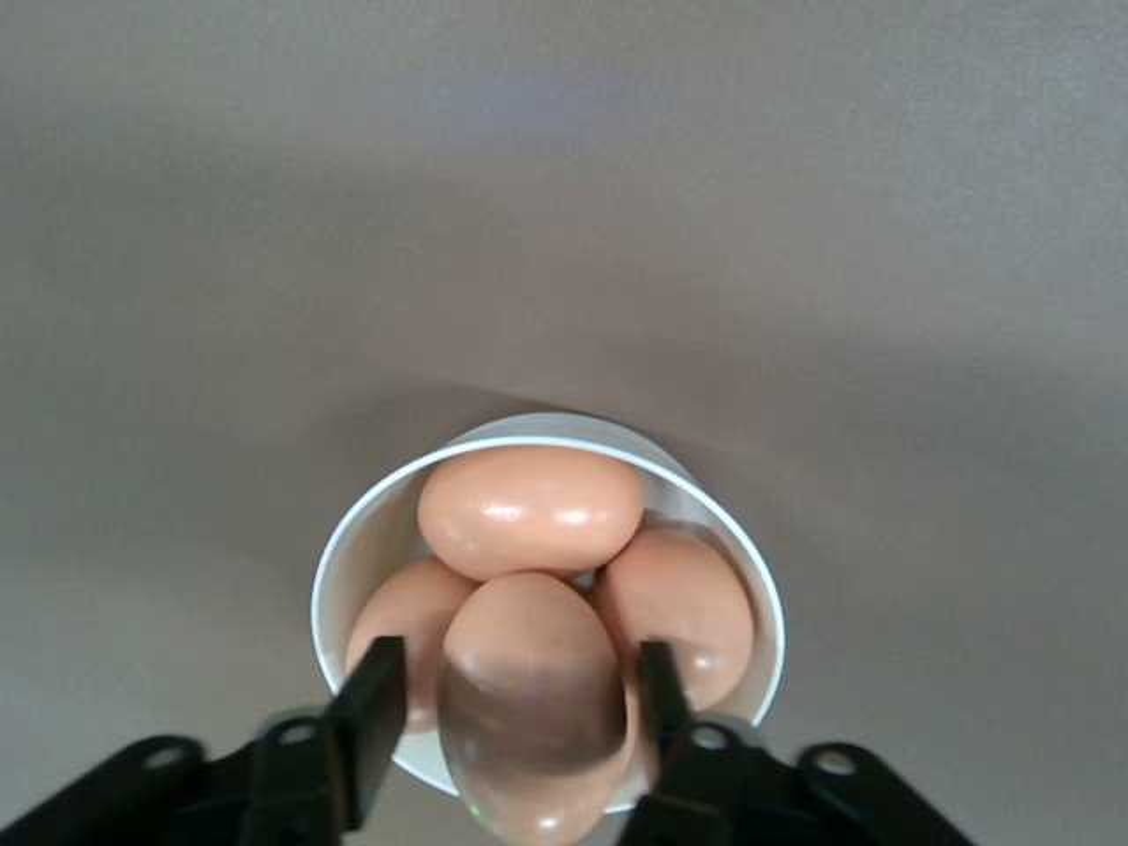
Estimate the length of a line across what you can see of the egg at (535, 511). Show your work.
Real size ≈ 5.7 cm
Opposite edges: (418, 517), (642, 507)
Size in pixels = √((642 - 418)² + (517 - 507)²) = 224 px
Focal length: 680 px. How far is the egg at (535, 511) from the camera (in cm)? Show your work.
Distance from the camera = focal length · real size / size in pixels = 680 · 5.7 / 224 = 17.3 cm
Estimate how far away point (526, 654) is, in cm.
14.9
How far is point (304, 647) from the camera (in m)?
0.239
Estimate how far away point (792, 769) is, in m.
0.110
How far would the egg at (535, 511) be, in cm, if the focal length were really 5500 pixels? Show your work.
Distance from the camera = focal length · real size / size in pixels = 5500 · 5.7 / 224 = 140.0 cm
